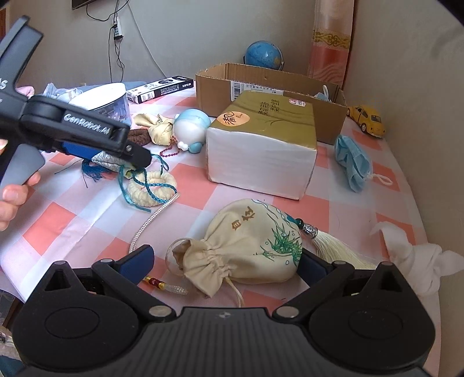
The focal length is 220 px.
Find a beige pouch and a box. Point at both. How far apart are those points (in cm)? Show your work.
Beige pouch: pixel (252, 242), depth ~ 12.2 cm
Box: pixel (261, 144), depth ~ 17.0 cm
Difference across the image ~ 7.1 cm
Depth difference = 17.0 - 12.2 = 4.8 cm
Straight-line distance = sqrt(difference across the image**2 + depth difference**2) = sqrt(7.1**2 + 4.8**2) = 8.6 cm
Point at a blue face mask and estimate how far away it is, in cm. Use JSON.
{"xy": [350, 156], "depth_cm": 20.7}
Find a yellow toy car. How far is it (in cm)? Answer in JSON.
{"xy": [364, 115], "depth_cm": 33.2}
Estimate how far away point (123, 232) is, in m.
0.166
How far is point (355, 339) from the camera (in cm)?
4.0
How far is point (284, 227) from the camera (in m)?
0.123
